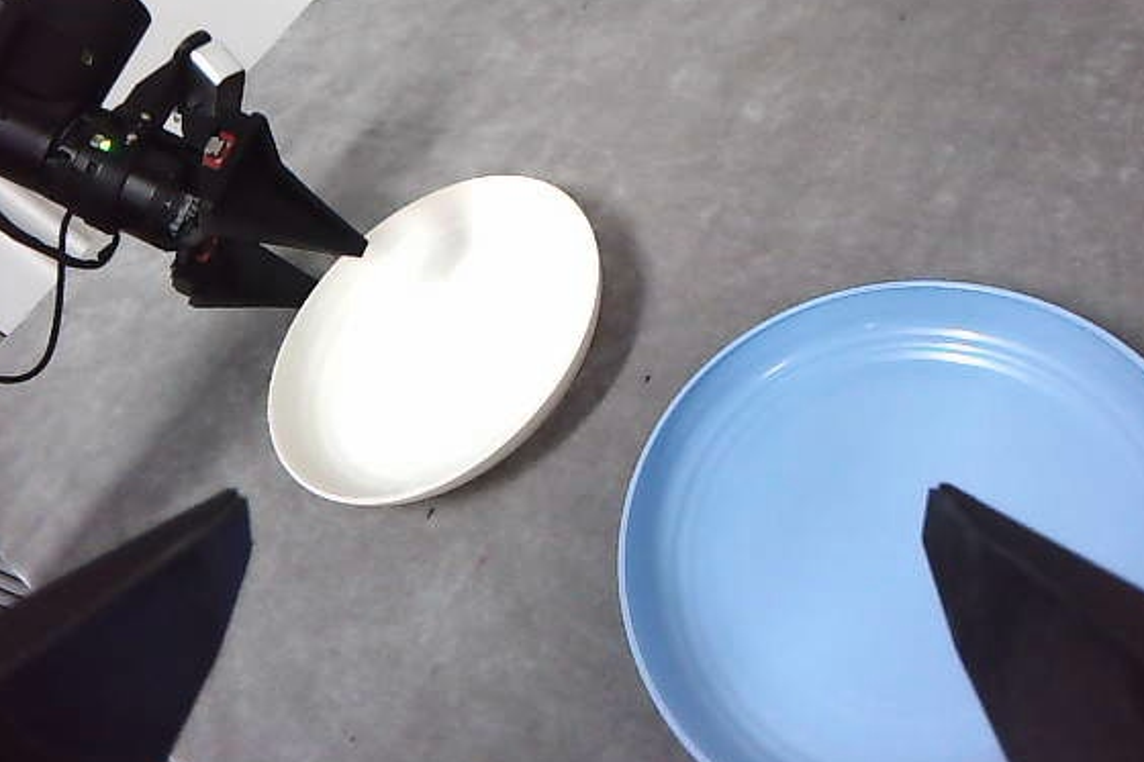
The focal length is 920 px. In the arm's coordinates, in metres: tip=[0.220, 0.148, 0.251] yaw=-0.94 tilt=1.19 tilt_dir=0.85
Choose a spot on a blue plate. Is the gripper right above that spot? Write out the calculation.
Blue plate: pixel (785, 624)
Where the gripper would land: below the image
Offset right in the image ≈ -0.034 m
Offset up in the image ≈ 0.078 m
Image right, in the arm's axes = (cos(yaw), sin(yaw)) = (cos(-0.94), sin(-0.94)) = (0.590, -0.808)
Image up, in the arm's axes = (-sin(yaw), cos(yaw)) = (0.808, 0.590)
Move = offset right · image right + offset up · image up = -0.034 · (0.590, -0.808) + 0.078 · (0.808, 0.590) = (0.043, 0.073) m
New position = tip + move = (0.220, 0.148) + (0.043, 0.073) = (0.263, 0.221) m
Distance to move = √(0.043² + 0.073²) = 0.085 m
Lined up (within 0.02 m)? 0.085 ≥ 0.02, so no
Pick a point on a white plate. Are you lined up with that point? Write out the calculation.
White plate: pixel (432, 348)
Where the gripper would land: below the image
Offset right in the image ≈ -0.201 m
Offset up in the image ≈ 0.259 m
Image right, in the arm's axes = (cos(yaw), sin(yaw)) = (cos(-0.94), sin(-0.94)) = (0.590, -0.808)
Image up, in the arm's axes = (-sin(yaw), cos(yaw)) = (0.808, 0.590)
Move = offset right · image right + offset up · image up = -0.201 · (0.590, -0.808) + 0.259 · (0.808, 0.590) = (0.091, 0.315) m
New position = tip + move = (0.220, 0.148) + (0.091, 0.315) = (0.311, 0.463) m
Distance to move = √(0.091² + 0.315²) = 0.328 m
Lined up (within 0.02 m)? 0.328 ≥ 0.02, so no
